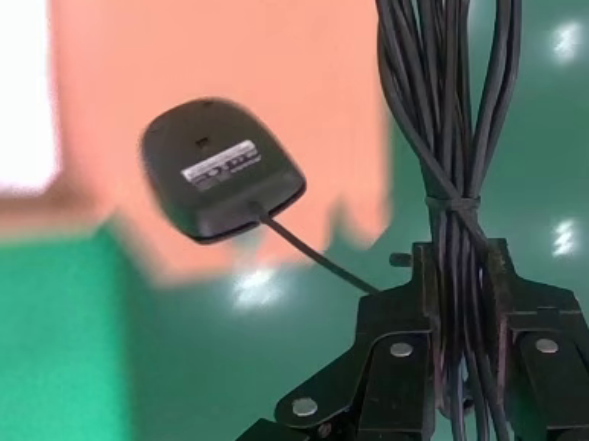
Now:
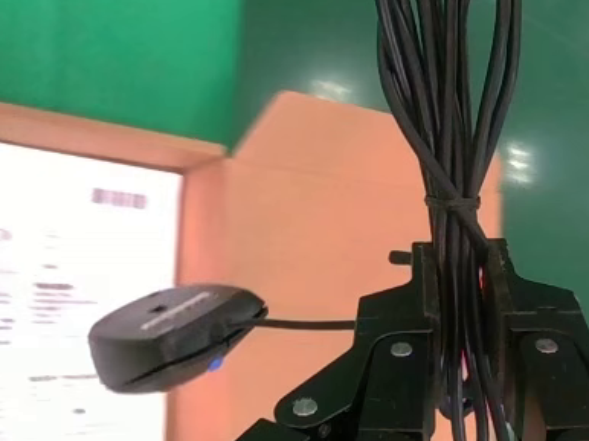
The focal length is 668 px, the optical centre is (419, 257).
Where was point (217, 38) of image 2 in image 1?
out of view
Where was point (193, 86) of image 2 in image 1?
out of view
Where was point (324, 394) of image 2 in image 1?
on the gripper
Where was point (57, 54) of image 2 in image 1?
out of view
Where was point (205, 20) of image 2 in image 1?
out of view
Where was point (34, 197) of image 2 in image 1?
out of view
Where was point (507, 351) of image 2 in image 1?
on the gripper
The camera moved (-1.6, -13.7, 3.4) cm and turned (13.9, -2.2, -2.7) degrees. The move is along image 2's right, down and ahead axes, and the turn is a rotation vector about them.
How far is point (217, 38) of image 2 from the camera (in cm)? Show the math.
Same point in image 1: out of view, so can't triangulate
Depth ≈ 44.1 cm
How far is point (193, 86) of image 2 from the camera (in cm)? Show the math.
Same point in image 1: out of view, so can't triangulate
Depth ≈ 42.7 cm
